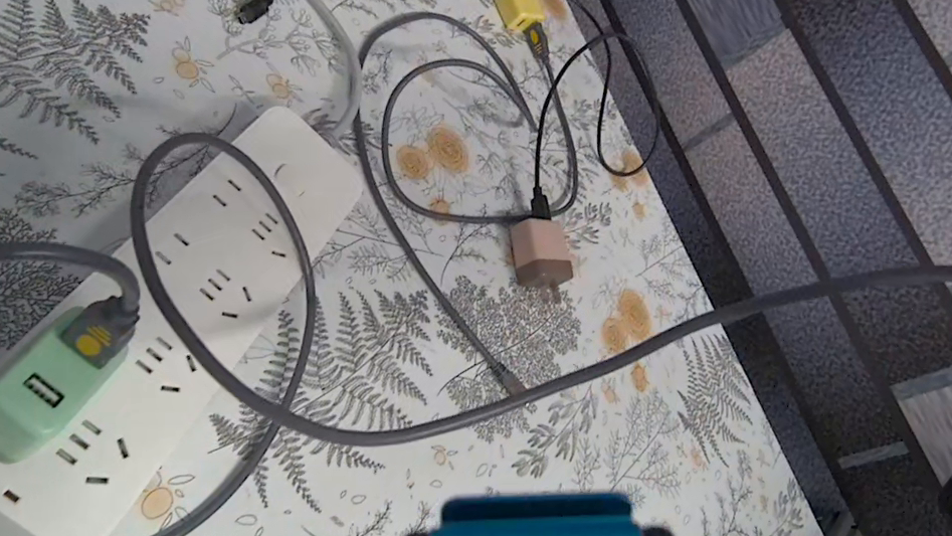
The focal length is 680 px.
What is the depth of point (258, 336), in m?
0.362
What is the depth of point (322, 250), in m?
0.413
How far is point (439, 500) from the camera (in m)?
0.391
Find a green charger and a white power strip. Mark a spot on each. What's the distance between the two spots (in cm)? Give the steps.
Green charger: pixel (30, 402), depth ≈ 22.0 cm
White power strip: pixel (50, 503), depth ≈ 25.0 cm
Difference in the image plane ≈ 4.7 cm
Depth difference = 25.0 − 22.0 = 3.0 cm
Distance = √(difference in the image plane² + depth difference²) = √(4.7² + 3.0²) = 5.6 cm
